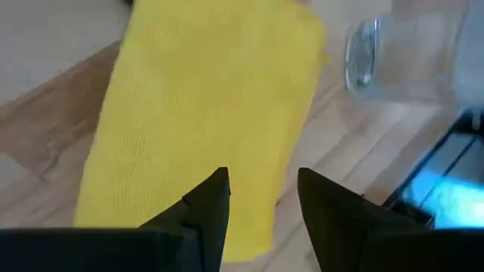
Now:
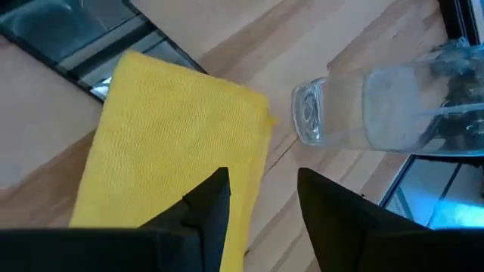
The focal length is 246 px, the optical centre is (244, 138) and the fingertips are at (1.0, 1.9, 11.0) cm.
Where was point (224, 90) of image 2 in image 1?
[278, 9]
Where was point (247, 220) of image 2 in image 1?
[283, 171]
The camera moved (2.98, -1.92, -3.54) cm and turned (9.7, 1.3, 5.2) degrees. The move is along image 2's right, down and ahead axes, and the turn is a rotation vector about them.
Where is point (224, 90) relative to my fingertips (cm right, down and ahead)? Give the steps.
Same point in image 1: (278, 9)
Lens distortion: small
With the camera's turn undone = (278, 9) rotated by (-9.7, -1.3, -5.2) degrees = (261, 56)
Parallax in x = 261 - 224 = 37 px
Pixels from centre = 261 - 244 = 17 px
Depth = (focal length × move right - pixels from centre × move ahead) / parallax = (246 × 2.98 - 17 × (-3.54)) / 37 = (733.08 - (-60.18)) / 37 = 793.26 / 37 = 21.4 cm
Right of the camera = (x - centre x) × depth / focal length = (224 - 244) × 21.4 / 246 = -1.7 cm
Down from the camera = (y - centre y) × depth / focal length = (90 - 138) × 21.4 / 246 = -4.2 cm
Offset = (right, down, depth) - fingertips = (-1.7, -4.2, 21.4) - (1.0, 1.9, 11.0) = (-2.7, -6.1, 10.4) cm
Between the fingers? no
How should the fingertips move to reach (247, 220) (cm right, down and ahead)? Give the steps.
Same point in image 1: (283, 171)
Lens distortion: small
With the camera's turn undone = (283, 171) rotated by (-9.7, -1.3, -5.2) degrees = (283, 211)
Parallax in x = 283 - 247 = 36 px
Pixels from centre = 283 - 244 = 39 px
Depth = (focal length × move right - pixels from centre × move ahead) / parallax = (246 × 2.98 - 39 × (-3.54)) / 36 = (733.08 - (-138.06)) / 36 = 871.14 / 36 = 24.2 cm
Right of the camera = (x - centre x) × depth / focal length = (247 - 244) × 24.2 / 246 = 0.3 cm
Down from the camera = (y - centre y) × depth / focal length = (220 - 138) × 24.2 / 246 = 8.1 cm
Offset = (right, down, depth) - fingertips = (0.3, 8.1, 24.2) - (1.0, 1.9, 11.0) = (-0.7, 6.2, 13.2) cm
Between the fingers? no
